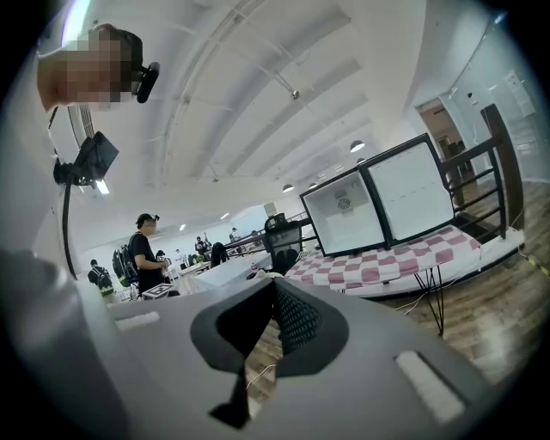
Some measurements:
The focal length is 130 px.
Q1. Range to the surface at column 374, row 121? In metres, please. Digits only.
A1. 3.415

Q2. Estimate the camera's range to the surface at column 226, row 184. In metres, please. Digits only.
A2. 4.896

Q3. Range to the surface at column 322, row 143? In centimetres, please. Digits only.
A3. 447.2

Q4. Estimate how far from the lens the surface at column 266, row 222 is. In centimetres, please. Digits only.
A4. 161.9

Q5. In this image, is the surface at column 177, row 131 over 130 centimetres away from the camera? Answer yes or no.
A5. yes

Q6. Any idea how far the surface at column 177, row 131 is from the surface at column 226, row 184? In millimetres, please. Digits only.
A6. 2937

